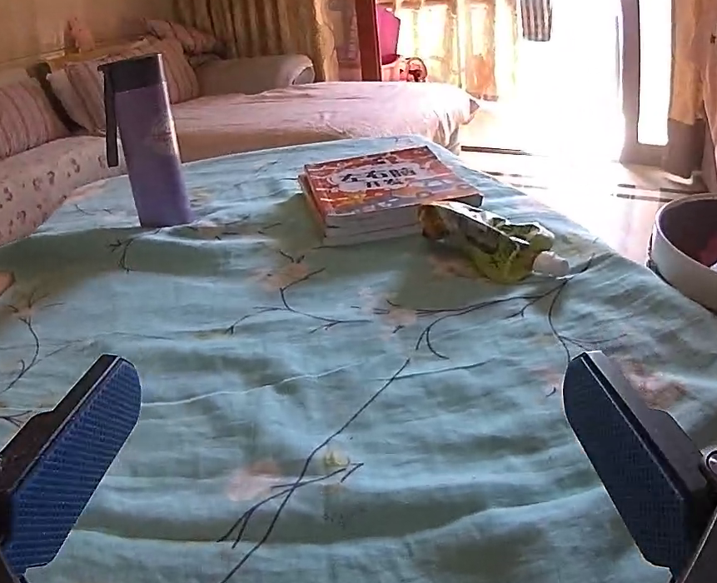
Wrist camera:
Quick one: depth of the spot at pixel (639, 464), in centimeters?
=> 7.6 centimeters.
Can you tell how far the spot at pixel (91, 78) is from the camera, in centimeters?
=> 186.3 centimeters.
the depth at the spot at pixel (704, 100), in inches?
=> 58.2 inches.
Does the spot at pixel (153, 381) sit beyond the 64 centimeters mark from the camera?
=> No.
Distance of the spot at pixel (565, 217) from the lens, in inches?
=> 18.6 inches.
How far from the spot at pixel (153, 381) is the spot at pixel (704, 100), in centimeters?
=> 196.7 centimeters.
